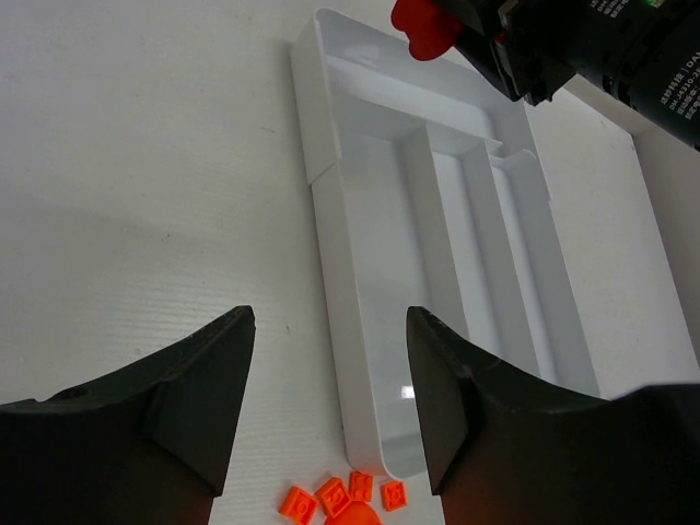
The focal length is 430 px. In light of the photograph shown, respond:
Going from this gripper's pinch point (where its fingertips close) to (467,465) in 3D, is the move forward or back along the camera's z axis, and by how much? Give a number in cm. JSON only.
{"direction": "back", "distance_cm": 7.2}

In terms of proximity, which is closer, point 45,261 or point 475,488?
point 475,488

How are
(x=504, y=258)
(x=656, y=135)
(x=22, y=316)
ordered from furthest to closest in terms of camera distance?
1. (x=656, y=135)
2. (x=504, y=258)
3. (x=22, y=316)

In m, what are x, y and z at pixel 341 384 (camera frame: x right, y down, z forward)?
(-0.007, 0.075, 0.279)

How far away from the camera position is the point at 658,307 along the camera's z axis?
0.616 metres

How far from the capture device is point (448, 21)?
27.9cm

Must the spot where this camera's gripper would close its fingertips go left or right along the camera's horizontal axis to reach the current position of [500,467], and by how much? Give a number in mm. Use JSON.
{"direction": "right", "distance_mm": 27}

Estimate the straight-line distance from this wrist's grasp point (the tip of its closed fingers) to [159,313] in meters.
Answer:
0.134

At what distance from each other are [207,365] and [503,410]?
68 millimetres

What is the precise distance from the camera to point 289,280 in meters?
0.288

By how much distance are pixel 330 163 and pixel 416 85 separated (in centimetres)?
19.5

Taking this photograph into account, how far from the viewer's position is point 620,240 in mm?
608

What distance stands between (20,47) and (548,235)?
444mm

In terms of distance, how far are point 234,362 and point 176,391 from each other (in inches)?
1.65

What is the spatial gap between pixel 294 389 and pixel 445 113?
0.327 meters

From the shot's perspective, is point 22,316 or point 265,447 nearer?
point 22,316

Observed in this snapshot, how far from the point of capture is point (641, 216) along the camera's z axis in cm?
68.3

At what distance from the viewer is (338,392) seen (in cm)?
28.1

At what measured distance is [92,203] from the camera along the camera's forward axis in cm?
23.3

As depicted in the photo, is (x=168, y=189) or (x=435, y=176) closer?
(x=168, y=189)

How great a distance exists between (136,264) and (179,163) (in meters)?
0.072

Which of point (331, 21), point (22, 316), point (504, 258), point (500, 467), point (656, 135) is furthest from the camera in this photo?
point (656, 135)

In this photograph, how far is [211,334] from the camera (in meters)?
0.113

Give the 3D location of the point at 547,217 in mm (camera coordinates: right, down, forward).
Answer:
(201, -53, 438)

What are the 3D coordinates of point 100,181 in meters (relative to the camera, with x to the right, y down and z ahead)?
(-0.142, -0.049, 0.239)

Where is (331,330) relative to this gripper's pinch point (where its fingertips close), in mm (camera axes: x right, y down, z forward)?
(-8, 26, 139)

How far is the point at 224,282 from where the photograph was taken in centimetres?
26.2
